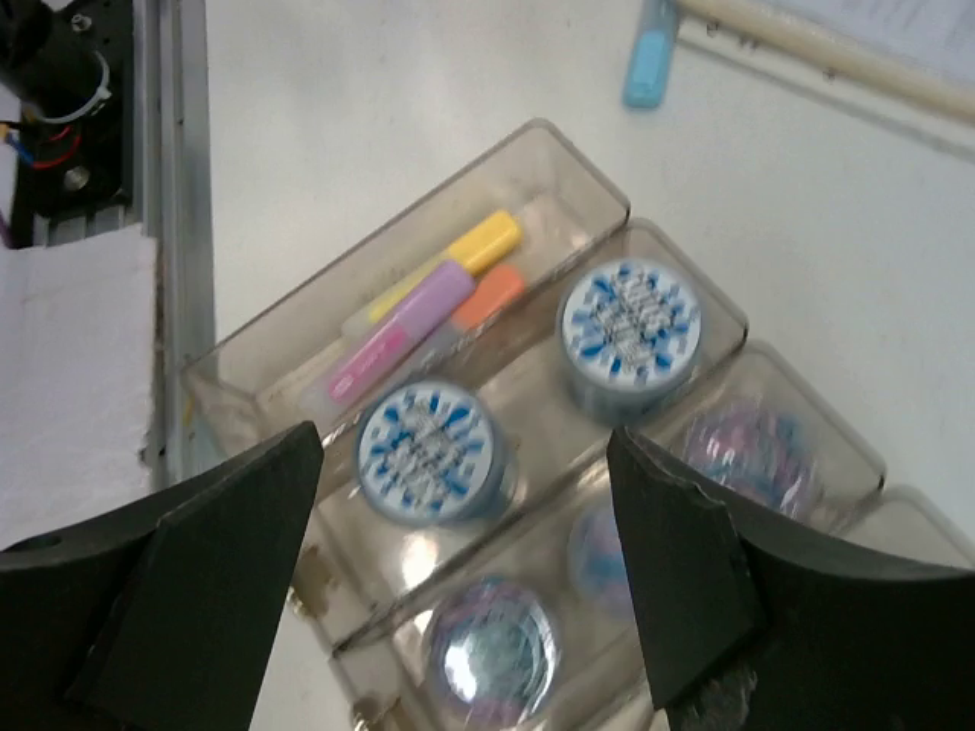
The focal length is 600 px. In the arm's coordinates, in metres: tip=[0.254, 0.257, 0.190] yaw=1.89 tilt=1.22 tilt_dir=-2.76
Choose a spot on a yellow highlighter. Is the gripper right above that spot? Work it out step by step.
Yellow highlighter: at (489, 242)
Going straight down, the gripper lands at: (516, 506)
Gap right in the picture ≈ -0.015 m
Gap up in the picture ≈ 0.145 m
Picture right, in the arm's axes = (cos(yaw), sin(yaw)) = (cos(1.89), sin(1.89)) = (-0.314, 0.949)
Picture up, in the arm's axes = (-sin(yaw), cos(yaw)) = (-0.949, -0.314)
Move = gap right · picture right + gap up · picture up = -0.015 · (-0.314, 0.949) + 0.145 · (-0.949, -0.314) = (-0.133, -0.060) m
Goal = tip + move = (0.254, 0.257) + (-0.133, -0.060) = (0.121, 0.197) m
Distance to move = √((-0.133)² + (-0.060)²) = 0.146 m
Lined up (within 0.02 m)? 0.146 ≥ 0.02, so no
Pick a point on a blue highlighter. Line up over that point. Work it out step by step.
Blue highlighter: at (648, 75)
Going straight down, the gripper lands at: (516, 506)
Gap right in the picture ≈ 0.080 m
Gap up in the picture ≈ 0.252 m
Picture right, in the arm's axes = (cos(yaw), sin(yaw)) = (cos(1.89), sin(1.89)) = (-0.314, 0.949)
Picture up, in the arm's axes = (-sin(yaw), cos(yaw)) = (-0.949, -0.314)
Move = gap right · picture right + gap up · picture up = 0.080 · (-0.314, 0.949) + 0.252 · (-0.949, -0.314) = (-0.264, -0.003) m
Goal = tip + move = (0.254, 0.257) + (-0.264, -0.003) = (-0.010, 0.254) m
Distance to move = √((-0.264)² + (-0.003)²) = 0.264 m
Already lined up (within 0.02 m)? 0.264 ≥ 0.02, so no
